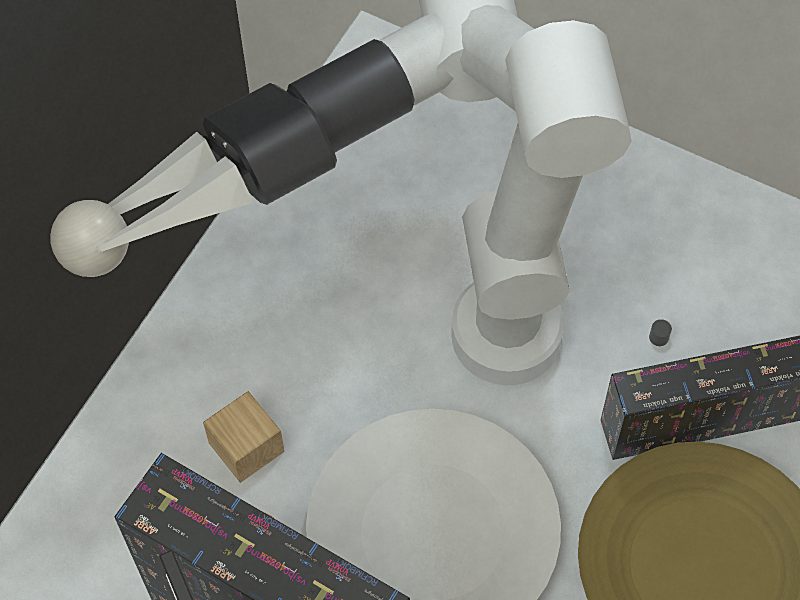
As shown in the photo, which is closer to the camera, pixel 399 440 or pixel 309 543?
pixel 309 543

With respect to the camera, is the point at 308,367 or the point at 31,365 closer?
the point at 308,367

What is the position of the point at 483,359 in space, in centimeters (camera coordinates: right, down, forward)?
(7.1, 5.1, 138.8)

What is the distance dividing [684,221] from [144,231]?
0.55m

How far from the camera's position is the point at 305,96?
120.8cm

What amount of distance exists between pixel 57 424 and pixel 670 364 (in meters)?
0.77

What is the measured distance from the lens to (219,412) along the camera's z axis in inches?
53.27

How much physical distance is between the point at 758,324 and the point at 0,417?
75.9 centimetres

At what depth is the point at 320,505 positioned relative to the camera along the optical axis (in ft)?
4.41

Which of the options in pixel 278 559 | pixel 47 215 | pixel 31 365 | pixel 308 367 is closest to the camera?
pixel 278 559

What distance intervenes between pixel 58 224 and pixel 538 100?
360mm

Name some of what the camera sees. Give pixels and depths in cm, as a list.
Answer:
- ball (86,236): 117.3 cm
- cap (660,332): 141.7 cm

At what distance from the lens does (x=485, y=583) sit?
1324mm

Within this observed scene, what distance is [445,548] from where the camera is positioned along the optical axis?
1339 mm

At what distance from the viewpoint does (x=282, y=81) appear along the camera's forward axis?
2.45 meters

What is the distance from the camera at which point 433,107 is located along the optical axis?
1555 mm

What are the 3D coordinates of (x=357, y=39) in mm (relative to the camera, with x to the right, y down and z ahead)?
(-42, -255, 1594)

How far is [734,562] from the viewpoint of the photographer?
1.33 m
